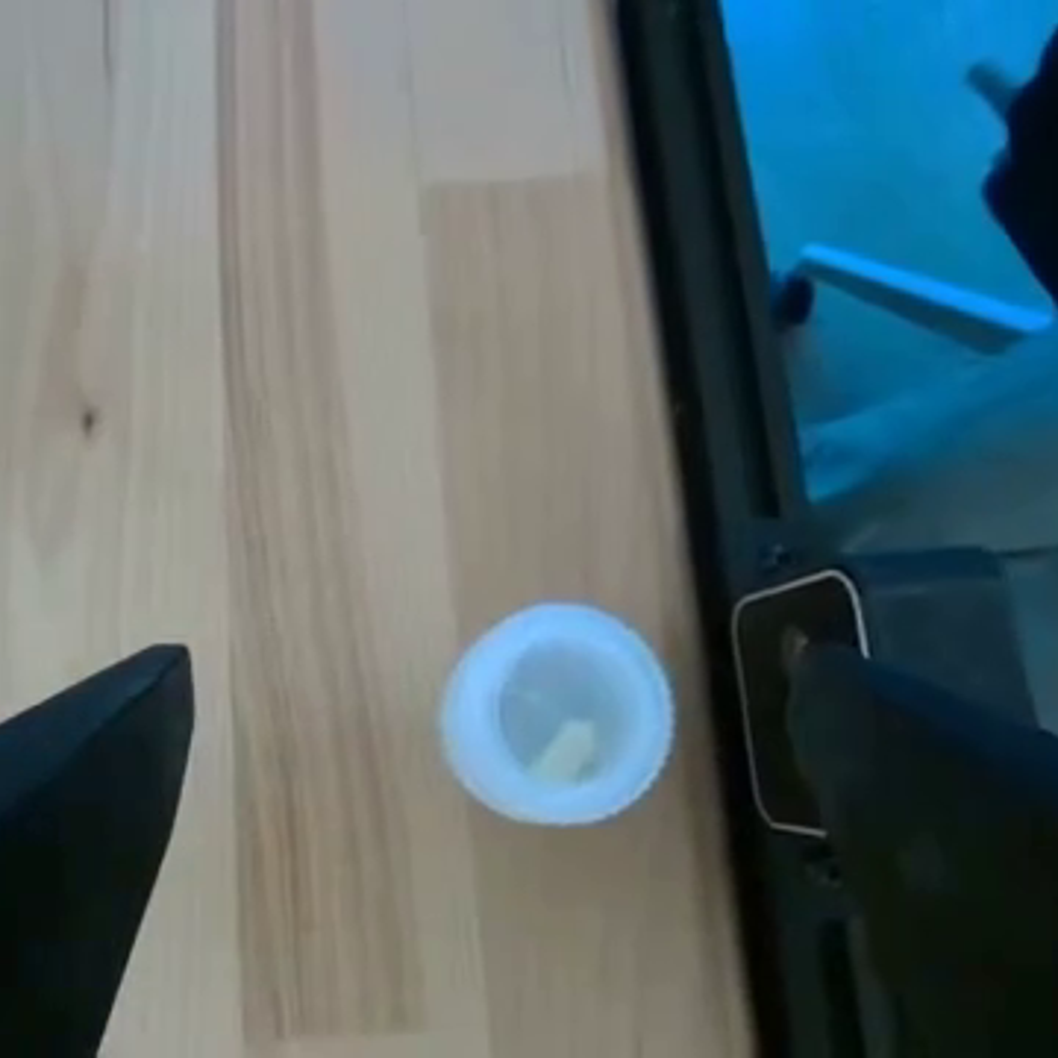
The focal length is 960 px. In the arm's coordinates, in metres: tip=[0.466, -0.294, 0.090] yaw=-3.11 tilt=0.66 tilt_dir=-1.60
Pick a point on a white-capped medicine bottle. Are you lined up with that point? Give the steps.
White-capped medicine bottle: at (556, 715)
Spot straight below the gripper: (462, 735)
Gap right in the picture ≈ 0.014 m
Gap up in the picture ≈ 0.003 m
Picture right, in the arm's axes = (cos(yaw), sin(yaw)) = (cos(-3.11), sin(-3.11)) = (-1.000, -0.032)
Picture up, in the arm's axes = (-sin(yaw), cos(yaw)) = (0.032, -1.000)
Move = gap right × picture right + gap up × picture up = 0.014 × (-1.000, -0.032) + 0.003 × (0.032, -1.000) = (-0.014, -0.003) m
New position = tip + move = (0.466, -0.294) + (-0.014, -0.003) = (0.452, -0.297) m
Length of the move = √((-0.014)² + (-0.003)²) = 0.014 m
Lined up (within 0.02 m)? 0.014 < 0.02, so yes
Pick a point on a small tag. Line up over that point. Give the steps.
Small tag: at (768, 689)
Spot straight below the gripper: (462, 735)
Gap right in the picture ≈ 0.059 m
Gap up in the picture ≈ 0.011 m
Picture right, in the arm's axes = (cos(yaw), sin(yaw)) = (cos(-3.11), sin(-3.11)) = (-1.000, -0.032)
Picture up, in the arm's axes = (-sin(yaw), cos(yaw)) = (0.032, -1.000)
Move = gap right × picture right + gap up × picture up = 0.059 × (-1.000, -0.032) + 0.011 × (0.032, -1.000) = (-0.059, -0.013) m
New position = tip + move = (0.466, -0.294) + (-0.059, -0.013) = (0.407, -0.307) m
Length of the move = √((-0.059)² + (-0.013)²) = 0.060 m
Lined up to begin with (within 0.02 m)? 0.060 ≥ 0.02, so no
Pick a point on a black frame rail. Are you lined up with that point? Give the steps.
Black frame rail: at (703, 442)
Spot straight below the gripper: (462, 735)
Gap right in the picture ≈ 0.060 m
Gap up in the picture ≈ 0.069 m
Picture right, in the arm's axes = (cos(yaw), sin(yaw)) = (cos(-3.11), sin(-3.11)) = (-1.000, -0.032)
Picture up, in the arm's axes = (-sin(yaw), cos(yaw)) = (0.032, -1.000)
Move = gap right × picture right + gap up × picture up = 0.060 × (-1.000, -0.032) + 0.069 × (0.032, -1.000) = (-0.058, -0.071) m
New position = tip + move = (0.466, -0.294) + (-0.058, -0.071) = (0.408, -0.365) m
Length of the move = √((-0.058)² + (-0.071)²) = 0.092 m
Lined up (within 0.02 m)? 0.092 ≥ 0.02, so no
